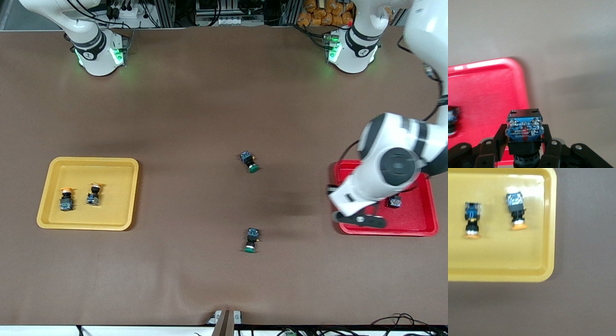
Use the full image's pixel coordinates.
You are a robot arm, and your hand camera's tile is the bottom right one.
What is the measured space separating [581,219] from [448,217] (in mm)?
304

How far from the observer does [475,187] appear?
1.812 feet

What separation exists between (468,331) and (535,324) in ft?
0.545

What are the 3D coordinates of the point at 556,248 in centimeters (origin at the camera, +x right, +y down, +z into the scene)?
(5.6, -0.7, 57.5)

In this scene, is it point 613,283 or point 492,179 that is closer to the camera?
point 492,179

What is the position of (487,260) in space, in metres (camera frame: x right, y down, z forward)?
(-0.103, 0.019, 0.578)

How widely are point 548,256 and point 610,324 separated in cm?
23.4

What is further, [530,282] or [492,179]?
[530,282]

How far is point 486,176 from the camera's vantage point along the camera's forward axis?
1.801 ft

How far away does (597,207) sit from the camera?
56.2cm

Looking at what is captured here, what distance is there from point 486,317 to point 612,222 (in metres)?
0.373

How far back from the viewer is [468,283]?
58.3cm

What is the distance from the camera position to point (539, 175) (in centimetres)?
54.8

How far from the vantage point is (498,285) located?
1.919ft

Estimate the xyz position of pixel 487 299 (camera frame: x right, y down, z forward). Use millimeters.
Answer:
(-107, 113, 590)

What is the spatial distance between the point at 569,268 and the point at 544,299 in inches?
3.81

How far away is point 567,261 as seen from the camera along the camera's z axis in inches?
22.82

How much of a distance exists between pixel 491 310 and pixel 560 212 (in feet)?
0.924

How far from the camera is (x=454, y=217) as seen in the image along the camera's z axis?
1.842 ft

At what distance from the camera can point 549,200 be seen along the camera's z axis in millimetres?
541
